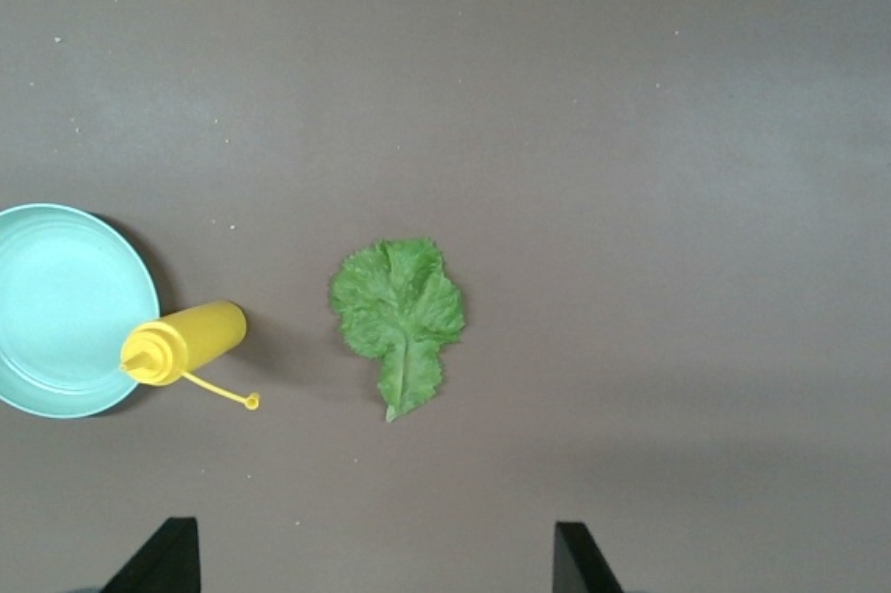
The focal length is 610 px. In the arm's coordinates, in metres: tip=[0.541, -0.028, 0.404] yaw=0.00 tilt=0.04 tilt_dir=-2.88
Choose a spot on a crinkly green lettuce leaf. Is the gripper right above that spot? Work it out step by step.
Crinkly green lettuce leaf: at (400, 316)
Going straight down, the gripper lands at: (421, 327)
Offset right in the picture ~ -0.020 m
Offset up in the picture ~ 0.010 m
Picture right, in the arm's axes = (cos(yaw), sin(yaw)) = (cos(0.00), sin(0.00)) = (1.000, 0.000)
Picture up, in the arm's axes = (-sin(yaw), cos(yaw)) = (0.000, 1.000)
Move = offset right * picture right + offset up * picture up = -0.020 * (1.000, 0.000) + 0.010 * (0.000, 1.000) = (-0.020, 0.010) m
Goal = tip + move = (0.541, -0.028) + (-0.020, 0.010) = (0.521, -0.018) m
Distance to move = sqrt((-0.020)**2 + 0.010**2) = 0.022 m
Lined up (within 0.02 m)? 0.022 >= 0.02, so no
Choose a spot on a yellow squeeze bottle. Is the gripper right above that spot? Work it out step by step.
Yellow squeeze bottle: at (187, 341)
Going straight down, the gripper lands at: (421, 327)
Offset right in the picture ~ -0.171 m
Offset up in the picture ~ 0.006 m, ignoring height (the point only appears below the landing spot because of the viewpoint)
Picture right, in the arm's axes = (cos(yaw), sin(yaw)) = (cos(0.00), sin(0.00)) = (1.000, 0.000)
Picture up, in the arm's axes = (-sin(yaw), cos(yaw)) = (0.000, 1.000)
Move = offset right * picture right + offset up * picture up = -0.171 * (1.000, 0.000) + 0.006 * (0.000, 1.000) = (-0.171, 0.006) m
Goal = tip + move = (0.541, -0.028) + (-0.171, 0.006) = (0.370, -0.022) m
Distance to move = sqrt((-0.171)**2 + 0.006**2) = 0.171 m
Lined up (within 0.02 m)? 0.171 >= 0.02, so no
